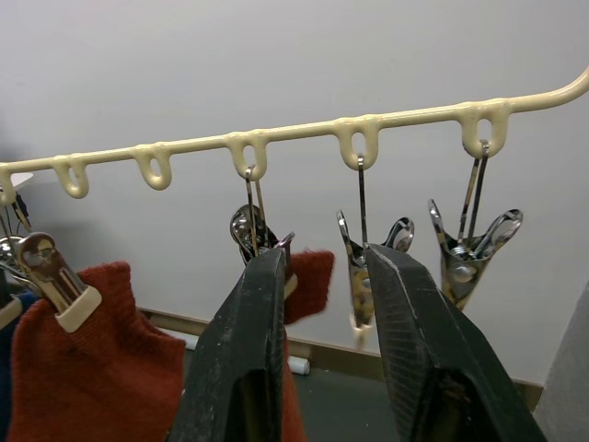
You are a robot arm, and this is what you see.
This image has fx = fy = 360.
### What's the camera depth reading for pixel [239, 345]?
6.5cm.

### What's the camera depth reading for pixel [400, 309]?
7.6cm.

### What's the camera depth reading for pixel [235, 306]?
7.4cm.

### What's the camera depth reading for pixel [434, 303]?
7.2cm.

### What's the camera depth reading for pixel [380, 327]?
9.0cm.

### What's the camera depth reading for pixel [352, 133]?
17.7cm.

### Is pixel [445, 318] out past 4cm from the camera? Return a boolean.
True

